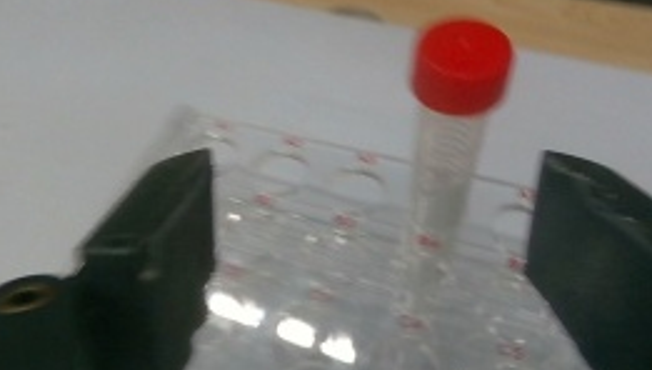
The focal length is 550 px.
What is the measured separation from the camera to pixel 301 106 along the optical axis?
0.927 feet

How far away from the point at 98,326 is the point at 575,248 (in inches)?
2.76

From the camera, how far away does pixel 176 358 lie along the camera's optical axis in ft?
0.247

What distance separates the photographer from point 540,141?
264 mm

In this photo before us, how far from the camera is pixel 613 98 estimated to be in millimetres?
281

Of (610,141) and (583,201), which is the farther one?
(610,141)

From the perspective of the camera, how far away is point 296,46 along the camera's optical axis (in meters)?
0.314

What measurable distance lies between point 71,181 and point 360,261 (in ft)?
0.515

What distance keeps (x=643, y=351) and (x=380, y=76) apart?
0.782 feet

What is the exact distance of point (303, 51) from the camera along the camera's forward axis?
31.0cm

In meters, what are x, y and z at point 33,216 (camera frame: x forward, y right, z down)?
(0.243, -0.132, 0.014)

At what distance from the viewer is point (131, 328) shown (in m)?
0.067

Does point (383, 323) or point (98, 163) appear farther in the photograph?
point (98, 163)

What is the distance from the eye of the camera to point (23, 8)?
13.51 inches

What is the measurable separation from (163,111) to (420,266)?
0.571 feet

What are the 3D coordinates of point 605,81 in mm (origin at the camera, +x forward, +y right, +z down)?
(290, 150, -56)

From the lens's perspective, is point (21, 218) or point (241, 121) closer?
point (21, 218)
